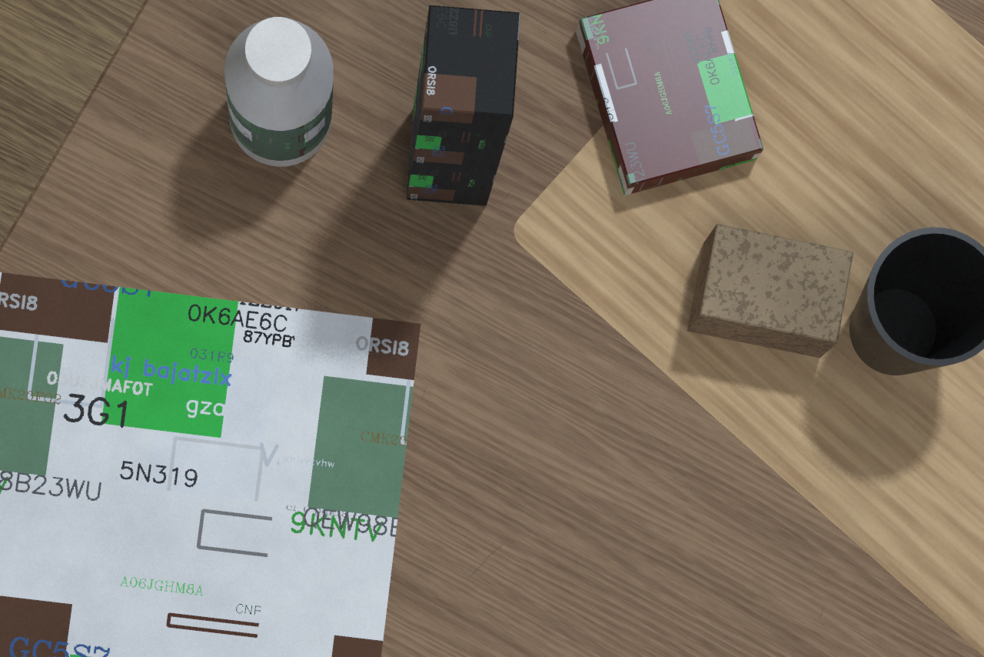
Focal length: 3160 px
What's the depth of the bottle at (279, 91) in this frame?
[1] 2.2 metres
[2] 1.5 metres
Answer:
[2]
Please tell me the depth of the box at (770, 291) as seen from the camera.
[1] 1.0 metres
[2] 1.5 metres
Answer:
[2]
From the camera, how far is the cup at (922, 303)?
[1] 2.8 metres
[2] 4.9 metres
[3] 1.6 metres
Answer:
[3]
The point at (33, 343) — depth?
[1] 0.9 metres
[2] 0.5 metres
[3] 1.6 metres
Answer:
[3]
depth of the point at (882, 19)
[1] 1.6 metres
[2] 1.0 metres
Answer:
[1]
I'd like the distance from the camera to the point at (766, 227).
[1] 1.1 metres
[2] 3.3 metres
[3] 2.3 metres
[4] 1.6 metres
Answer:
[4]
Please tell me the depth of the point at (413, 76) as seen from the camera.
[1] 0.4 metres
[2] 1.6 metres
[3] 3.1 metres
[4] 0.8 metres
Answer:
[2]
